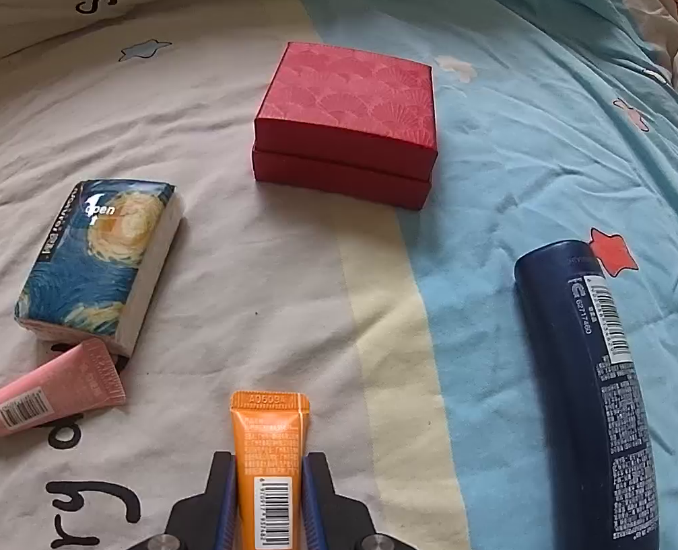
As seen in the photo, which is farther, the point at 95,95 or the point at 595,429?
the point at 95,95

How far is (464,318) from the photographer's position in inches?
5.79

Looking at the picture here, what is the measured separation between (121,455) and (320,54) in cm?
18.2

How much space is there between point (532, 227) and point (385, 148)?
0.08 meters

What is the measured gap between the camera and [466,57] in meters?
0.24

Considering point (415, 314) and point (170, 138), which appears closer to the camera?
point (415, 314)

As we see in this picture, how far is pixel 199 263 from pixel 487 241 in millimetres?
115

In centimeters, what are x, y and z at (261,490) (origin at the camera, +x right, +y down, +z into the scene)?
(-2.0, 5.7, 9.8)

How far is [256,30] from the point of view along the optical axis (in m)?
0.24

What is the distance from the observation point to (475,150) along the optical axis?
194 millimetres

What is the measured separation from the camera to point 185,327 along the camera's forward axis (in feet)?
0.44

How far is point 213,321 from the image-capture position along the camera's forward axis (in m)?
0.14

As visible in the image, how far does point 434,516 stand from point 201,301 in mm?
108

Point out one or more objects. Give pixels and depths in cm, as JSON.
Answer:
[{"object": "orange tube", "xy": [269, 480], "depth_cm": 10.0}, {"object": "dark blue bottle", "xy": [596, 426], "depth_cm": 10.8}, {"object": "blue painted tissue pack", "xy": [101, 264], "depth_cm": 12.1}, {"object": "pink tube", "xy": [48, 398], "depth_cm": 10.6}, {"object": "red box", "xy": [346, 123], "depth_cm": 14.6}]

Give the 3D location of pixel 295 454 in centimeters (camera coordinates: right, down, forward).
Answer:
(-1.1, 4.9, 10.6)

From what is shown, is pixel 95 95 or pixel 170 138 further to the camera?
pixel 95 95

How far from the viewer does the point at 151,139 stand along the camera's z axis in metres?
0.18

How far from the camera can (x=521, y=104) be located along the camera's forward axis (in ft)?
0.74
